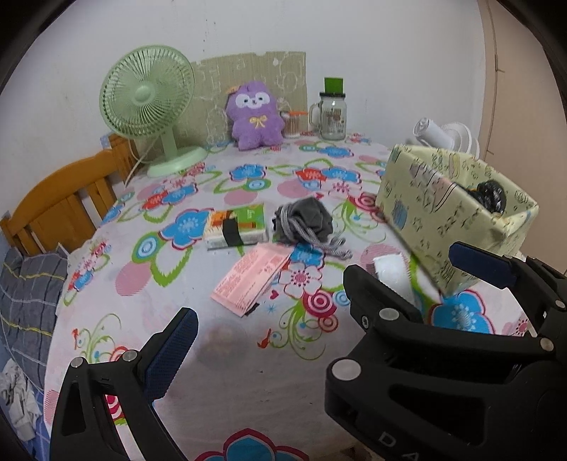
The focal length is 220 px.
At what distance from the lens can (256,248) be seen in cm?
22.8

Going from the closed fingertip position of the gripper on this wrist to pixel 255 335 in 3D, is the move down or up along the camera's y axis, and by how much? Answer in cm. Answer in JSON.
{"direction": "down", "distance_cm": 3.6}

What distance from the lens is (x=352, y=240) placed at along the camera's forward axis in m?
0.239

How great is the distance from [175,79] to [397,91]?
754 millimetres

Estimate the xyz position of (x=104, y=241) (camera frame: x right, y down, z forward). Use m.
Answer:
(-0.301, -0.010, 0.269)

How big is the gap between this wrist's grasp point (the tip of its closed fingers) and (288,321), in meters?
0.049

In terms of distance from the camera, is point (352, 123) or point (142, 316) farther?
point (352, 123)

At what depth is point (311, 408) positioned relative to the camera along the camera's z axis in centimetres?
11.9

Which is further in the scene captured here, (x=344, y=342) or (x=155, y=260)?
(x=155, y=260)

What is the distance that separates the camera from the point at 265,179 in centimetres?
36.6

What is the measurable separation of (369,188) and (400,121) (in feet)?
2.054

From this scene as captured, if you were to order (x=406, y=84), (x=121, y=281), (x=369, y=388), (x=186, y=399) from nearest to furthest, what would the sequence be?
1. (x=369, y=388)
2. (x=186, y=399)
3. (x=121, y=281)
4. (x=406, y=84)

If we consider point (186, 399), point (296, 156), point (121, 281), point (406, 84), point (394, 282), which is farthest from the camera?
point (406, 84)

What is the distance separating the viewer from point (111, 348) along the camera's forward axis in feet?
0.476

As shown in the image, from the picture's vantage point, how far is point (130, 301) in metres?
0.188

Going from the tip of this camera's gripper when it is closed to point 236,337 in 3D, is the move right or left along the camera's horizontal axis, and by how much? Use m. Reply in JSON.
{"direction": "left", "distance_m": 0.039}

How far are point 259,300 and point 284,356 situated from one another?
0.187 ft

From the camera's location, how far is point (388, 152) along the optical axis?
0.482m

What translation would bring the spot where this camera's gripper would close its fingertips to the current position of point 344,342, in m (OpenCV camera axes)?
(0.046, 0.039, 0.025)

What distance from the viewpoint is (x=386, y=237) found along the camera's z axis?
0.796 feet

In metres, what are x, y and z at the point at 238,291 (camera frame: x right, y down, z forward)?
(-0.042, 0.038, 0.188)

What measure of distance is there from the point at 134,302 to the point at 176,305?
57 millimetres

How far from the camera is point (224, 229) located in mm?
228

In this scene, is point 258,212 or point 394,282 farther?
point 258,212

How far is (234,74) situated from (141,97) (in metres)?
0.312

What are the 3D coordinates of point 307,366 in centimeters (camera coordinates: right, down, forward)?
(1.6, 8.7, 14.4)
